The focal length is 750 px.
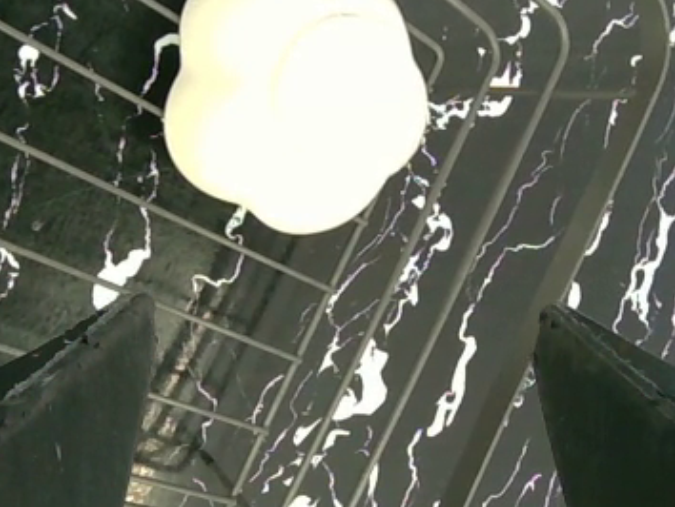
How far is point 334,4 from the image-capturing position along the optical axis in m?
0.233

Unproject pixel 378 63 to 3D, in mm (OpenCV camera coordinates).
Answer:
(13, -60, 233)

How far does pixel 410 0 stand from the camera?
0.313m

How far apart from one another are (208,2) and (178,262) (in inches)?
3.94

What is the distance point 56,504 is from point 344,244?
0.225 metres

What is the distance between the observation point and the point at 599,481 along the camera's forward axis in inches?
4.42

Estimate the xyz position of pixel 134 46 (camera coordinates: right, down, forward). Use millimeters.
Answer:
(-72, -73, 262)

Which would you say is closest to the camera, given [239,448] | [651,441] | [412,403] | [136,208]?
[651,441]

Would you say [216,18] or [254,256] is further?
[254,256]

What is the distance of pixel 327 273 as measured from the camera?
0.321m

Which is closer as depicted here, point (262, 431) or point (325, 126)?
point (325, 126)

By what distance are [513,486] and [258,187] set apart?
0.251 m

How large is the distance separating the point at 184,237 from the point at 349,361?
9.8 cm

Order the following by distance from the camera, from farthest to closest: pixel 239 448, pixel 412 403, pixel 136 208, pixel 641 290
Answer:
pixel 641 290, pixel 412 403, pixel 239 448, pixel 136 208

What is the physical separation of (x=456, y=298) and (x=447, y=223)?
38 millimetres

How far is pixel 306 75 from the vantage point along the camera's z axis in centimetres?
22.5

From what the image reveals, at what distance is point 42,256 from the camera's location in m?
0.262

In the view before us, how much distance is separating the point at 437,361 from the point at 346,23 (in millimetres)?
187

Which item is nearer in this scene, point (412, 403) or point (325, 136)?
point (325, 136)

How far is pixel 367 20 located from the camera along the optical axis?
9.16 inches

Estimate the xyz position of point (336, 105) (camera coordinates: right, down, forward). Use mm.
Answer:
(0, -46, 230)

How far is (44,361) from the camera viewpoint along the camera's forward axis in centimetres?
11.2

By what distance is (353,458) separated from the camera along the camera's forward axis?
1.144 feet
